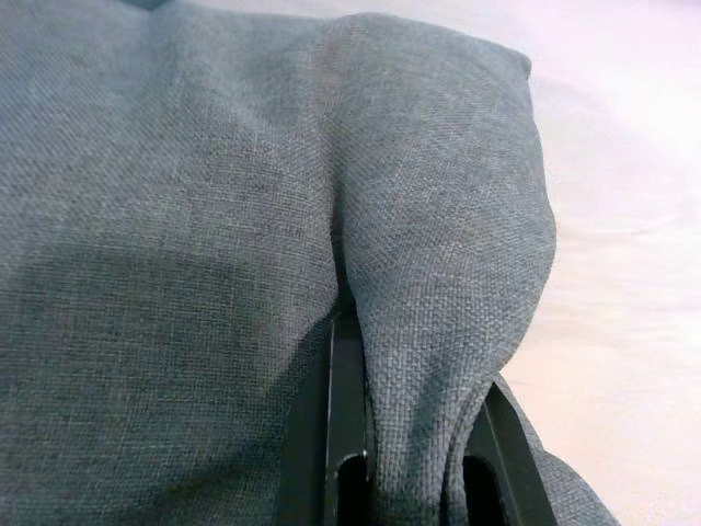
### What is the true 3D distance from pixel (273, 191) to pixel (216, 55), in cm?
5.2

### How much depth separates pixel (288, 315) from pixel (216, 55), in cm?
3.0

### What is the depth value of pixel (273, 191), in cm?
10.0

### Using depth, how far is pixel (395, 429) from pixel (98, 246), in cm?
6.6

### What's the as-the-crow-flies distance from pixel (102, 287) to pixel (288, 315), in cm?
3.6

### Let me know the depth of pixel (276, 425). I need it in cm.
8.7

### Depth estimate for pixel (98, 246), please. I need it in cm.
8.6

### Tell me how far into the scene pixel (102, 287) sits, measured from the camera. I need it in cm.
8.4

